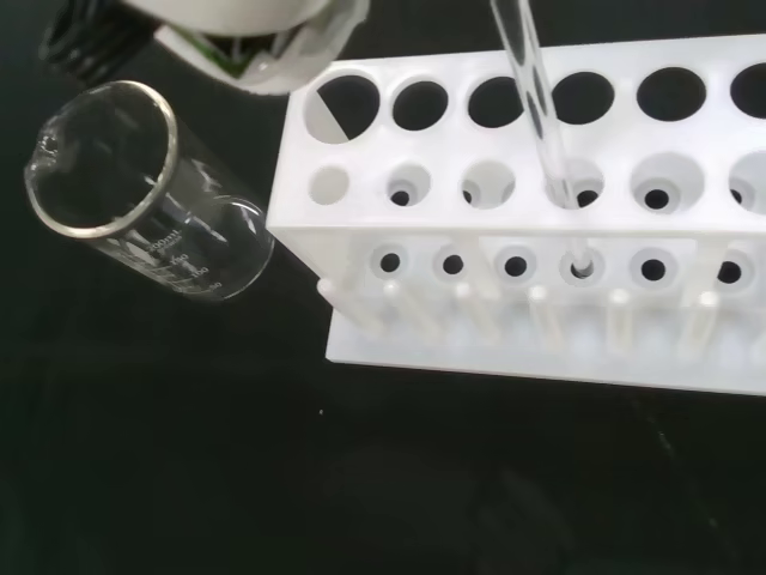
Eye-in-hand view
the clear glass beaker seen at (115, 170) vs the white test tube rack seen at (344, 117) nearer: The clear glass beaker.
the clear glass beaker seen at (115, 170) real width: 6 cm.
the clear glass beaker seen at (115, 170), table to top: 10 cm.
